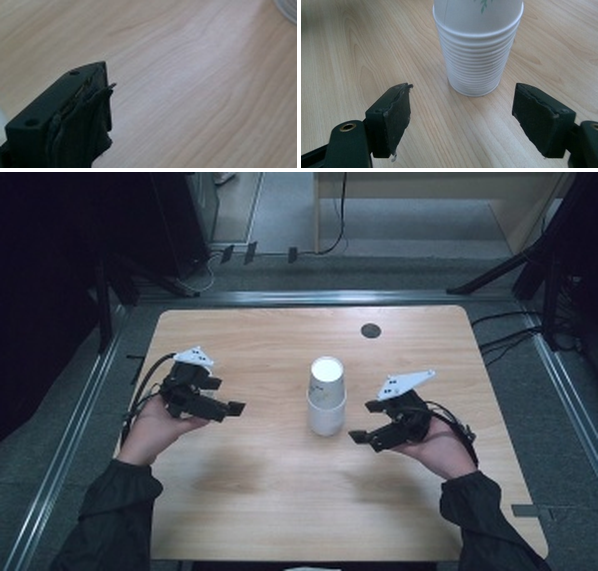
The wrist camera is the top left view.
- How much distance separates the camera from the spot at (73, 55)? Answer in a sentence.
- Relative to the camera, the spot at (73, 55) sits at a depth of 24 cm.
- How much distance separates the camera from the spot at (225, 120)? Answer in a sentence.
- Relative to the camera, the spot at (225, 120) sits at a depth of 22 cm.
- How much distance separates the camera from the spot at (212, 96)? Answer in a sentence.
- Relative to the camera, the spot at (212, 96) sits at a depth of 22 cm.
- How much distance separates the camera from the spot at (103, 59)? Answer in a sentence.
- Relative to the camera, the spot at (103, 59) sits at a depth of 24 cm.
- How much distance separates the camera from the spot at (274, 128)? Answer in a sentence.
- Relative to the camera, the spot at (274, 128) sits at a depth of 21 cm.
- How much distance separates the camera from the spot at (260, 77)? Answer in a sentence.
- Relative to the camera, the spot at (260, 77) sits at a depth of 23 cm.
